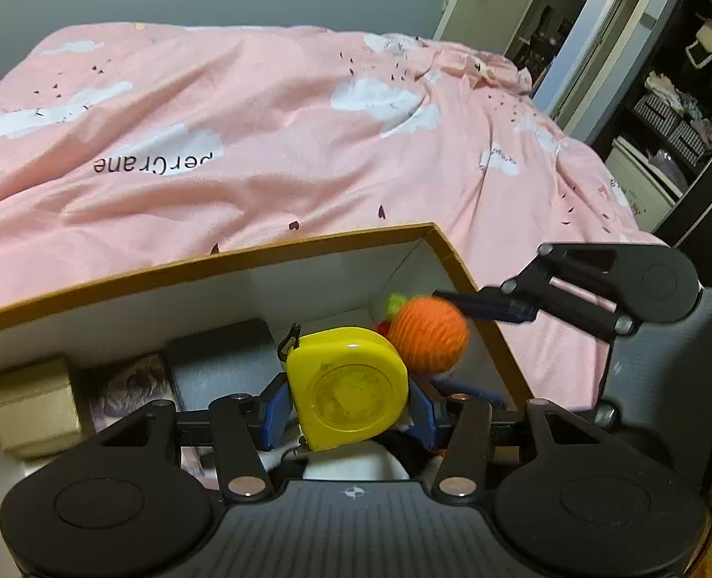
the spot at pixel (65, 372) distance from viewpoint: 14.2cm
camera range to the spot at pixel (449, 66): 81.8cm
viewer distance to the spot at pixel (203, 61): 35.8cm
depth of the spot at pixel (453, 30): 151.2cm
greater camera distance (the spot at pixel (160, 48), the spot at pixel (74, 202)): the spot at pixel (160, 48)
